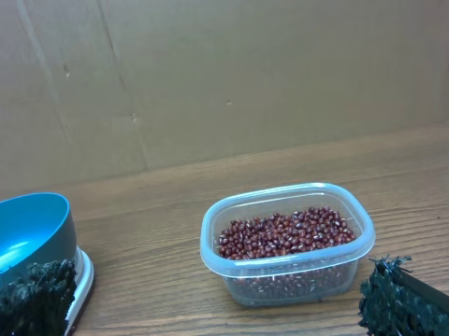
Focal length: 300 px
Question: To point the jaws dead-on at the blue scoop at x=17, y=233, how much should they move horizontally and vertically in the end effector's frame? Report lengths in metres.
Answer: Shift 0.265 metres left and 0.166 metres down.

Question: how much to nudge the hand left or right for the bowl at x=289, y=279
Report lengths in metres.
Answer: 0.057 metres right, more or less.

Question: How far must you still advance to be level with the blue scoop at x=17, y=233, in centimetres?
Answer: 24.0 centimetres along the approach axis.

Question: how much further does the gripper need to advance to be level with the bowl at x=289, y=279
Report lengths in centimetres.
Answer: 12.9 centimetres in the pointing direction.

